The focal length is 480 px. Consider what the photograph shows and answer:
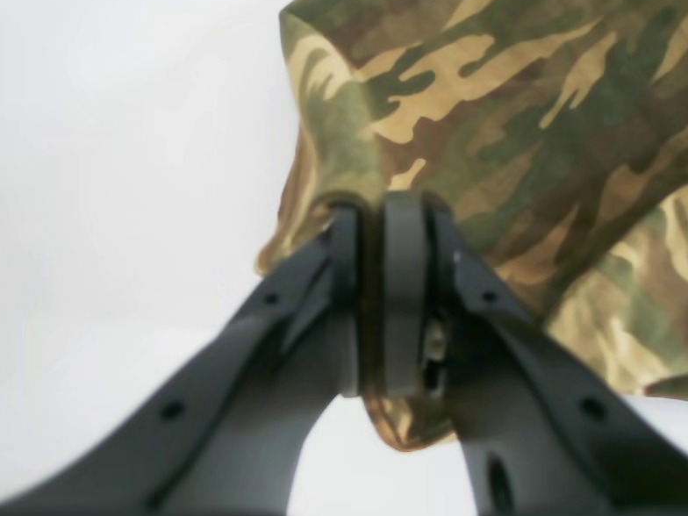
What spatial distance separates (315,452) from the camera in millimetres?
217

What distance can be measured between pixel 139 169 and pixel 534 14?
18.2cm

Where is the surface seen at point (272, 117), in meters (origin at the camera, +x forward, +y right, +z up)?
(0.207, -0.030, 0.060)

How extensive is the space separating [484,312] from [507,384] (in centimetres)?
1.3

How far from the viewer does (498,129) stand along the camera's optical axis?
0.635 ft

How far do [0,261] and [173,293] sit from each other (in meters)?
0.085

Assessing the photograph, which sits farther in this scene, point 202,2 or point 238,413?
point 202,2

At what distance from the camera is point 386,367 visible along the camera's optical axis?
4.06 inches

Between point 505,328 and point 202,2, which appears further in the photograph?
point 202,2

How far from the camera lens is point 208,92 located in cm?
21.0

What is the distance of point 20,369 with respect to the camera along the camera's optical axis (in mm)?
239

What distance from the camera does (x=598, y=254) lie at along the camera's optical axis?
0.620 feet

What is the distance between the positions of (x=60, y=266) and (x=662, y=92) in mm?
273

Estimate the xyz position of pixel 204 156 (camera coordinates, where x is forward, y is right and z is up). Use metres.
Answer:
(0.213, -0.060, 0.044)

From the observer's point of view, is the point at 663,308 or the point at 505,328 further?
the point at 663,308

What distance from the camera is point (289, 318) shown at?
83mm

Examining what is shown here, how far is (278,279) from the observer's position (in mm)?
94

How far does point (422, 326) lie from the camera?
97 millimetres

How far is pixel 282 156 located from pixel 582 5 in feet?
0.459

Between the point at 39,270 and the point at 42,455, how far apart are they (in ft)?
0.293

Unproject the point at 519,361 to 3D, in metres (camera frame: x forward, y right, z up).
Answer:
(0.069, 0.026, -0.016)
